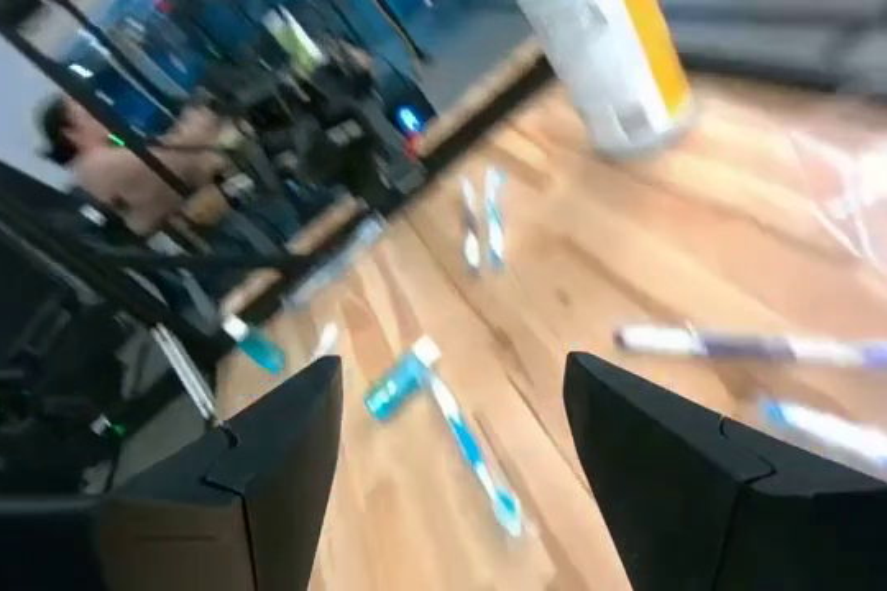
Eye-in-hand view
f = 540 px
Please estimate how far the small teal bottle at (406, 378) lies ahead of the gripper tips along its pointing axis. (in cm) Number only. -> 37.4
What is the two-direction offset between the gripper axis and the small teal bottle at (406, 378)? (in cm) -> 1.8 left and 21.2 down
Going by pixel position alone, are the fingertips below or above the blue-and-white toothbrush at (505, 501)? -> above
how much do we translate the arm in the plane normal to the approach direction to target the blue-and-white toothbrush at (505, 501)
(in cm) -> 5.6 right and 22.2 down
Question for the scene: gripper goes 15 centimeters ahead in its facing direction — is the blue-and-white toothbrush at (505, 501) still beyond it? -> yes
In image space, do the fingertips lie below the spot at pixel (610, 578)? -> no
